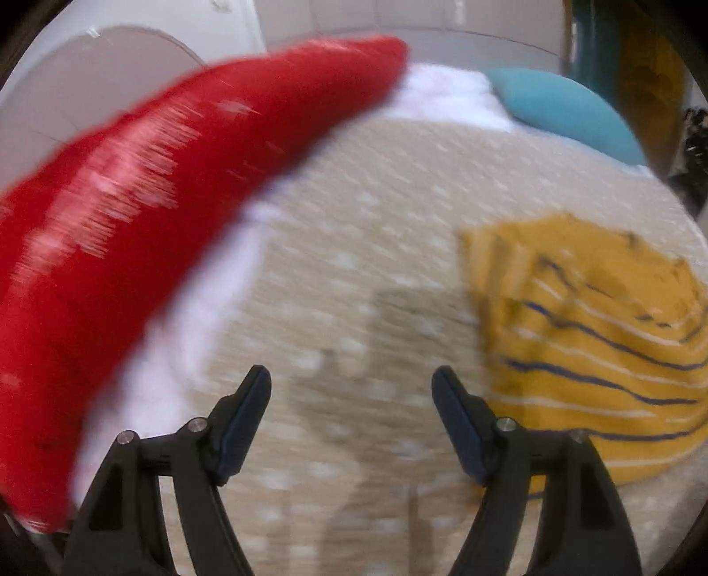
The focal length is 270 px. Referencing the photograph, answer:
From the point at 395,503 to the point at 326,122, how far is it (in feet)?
1.561

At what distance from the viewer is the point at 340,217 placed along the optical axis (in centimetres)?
29.0

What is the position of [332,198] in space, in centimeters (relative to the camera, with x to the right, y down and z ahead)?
(-2.2, -12.0, 31.0)

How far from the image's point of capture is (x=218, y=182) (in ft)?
0.813

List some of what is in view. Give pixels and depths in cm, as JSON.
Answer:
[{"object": "quilt", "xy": [376, 231], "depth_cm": 27.7}]

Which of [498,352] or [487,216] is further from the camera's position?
[487,216]

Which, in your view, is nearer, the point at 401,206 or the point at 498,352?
the point at 498,352

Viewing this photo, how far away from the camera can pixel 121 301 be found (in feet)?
0.618

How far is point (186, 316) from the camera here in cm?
25.3

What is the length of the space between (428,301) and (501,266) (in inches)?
2.91

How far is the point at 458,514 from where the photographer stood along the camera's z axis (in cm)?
13.2

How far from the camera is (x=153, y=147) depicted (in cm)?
19.7

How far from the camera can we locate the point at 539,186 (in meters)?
0.302

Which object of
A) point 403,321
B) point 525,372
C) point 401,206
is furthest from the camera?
point 401,206

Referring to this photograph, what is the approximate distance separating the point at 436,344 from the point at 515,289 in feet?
0.262

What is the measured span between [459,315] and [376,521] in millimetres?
175

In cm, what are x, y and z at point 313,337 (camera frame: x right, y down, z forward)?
(-3.0, 3.2, 22.0)

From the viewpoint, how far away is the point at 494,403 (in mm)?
170
